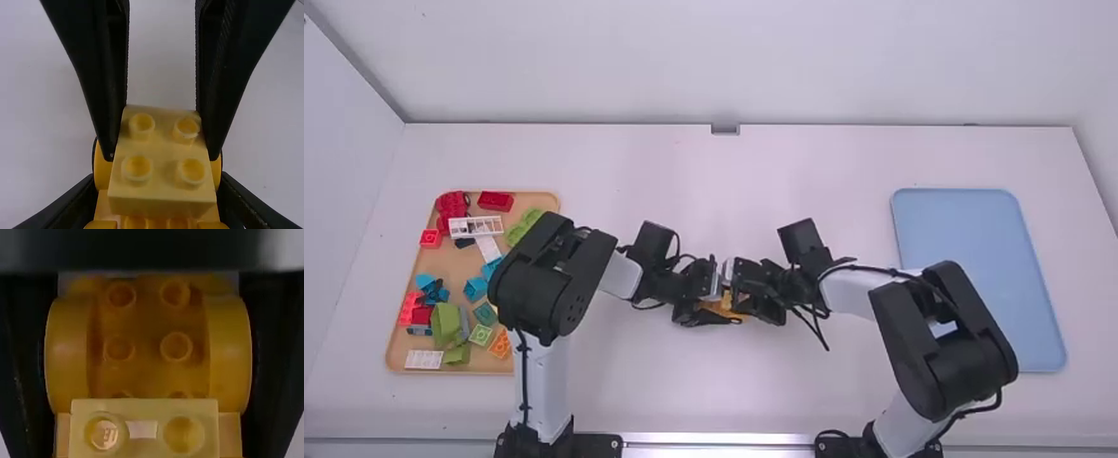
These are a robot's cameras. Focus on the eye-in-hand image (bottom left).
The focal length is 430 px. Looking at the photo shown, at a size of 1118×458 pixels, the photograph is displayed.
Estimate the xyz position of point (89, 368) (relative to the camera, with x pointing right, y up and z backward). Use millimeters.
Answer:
(-14, -6, -96)

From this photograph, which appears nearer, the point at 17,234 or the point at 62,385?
the point at 17,234

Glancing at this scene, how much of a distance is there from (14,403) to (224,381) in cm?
4.9

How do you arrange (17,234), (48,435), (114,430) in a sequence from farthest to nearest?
(48,435) → (114,430) → (17,234)

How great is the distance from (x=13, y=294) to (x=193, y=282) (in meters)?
0.042

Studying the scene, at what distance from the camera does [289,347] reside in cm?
9.4

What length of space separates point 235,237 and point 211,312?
0.174 feet

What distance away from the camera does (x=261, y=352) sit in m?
0.102

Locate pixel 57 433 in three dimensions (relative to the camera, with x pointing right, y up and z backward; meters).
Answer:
(-0.023, -0.022, -0.103)

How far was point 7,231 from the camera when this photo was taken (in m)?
0.043

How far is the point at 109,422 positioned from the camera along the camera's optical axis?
90 millimetres

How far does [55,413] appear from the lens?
0.104 metres

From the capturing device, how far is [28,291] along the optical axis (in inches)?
4.01

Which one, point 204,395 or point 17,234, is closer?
point 17,234

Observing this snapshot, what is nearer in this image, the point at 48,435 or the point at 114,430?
the point at 114,430

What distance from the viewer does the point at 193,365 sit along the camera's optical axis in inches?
3.90

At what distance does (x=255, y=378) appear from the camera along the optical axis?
104 millimetres

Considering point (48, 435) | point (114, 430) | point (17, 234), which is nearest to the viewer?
point (17, 234)

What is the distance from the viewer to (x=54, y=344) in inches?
3.75

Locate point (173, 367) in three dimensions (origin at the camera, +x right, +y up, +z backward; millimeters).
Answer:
(5, -6, -99)

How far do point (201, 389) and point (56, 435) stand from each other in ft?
0.121

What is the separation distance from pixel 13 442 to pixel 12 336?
0.030m
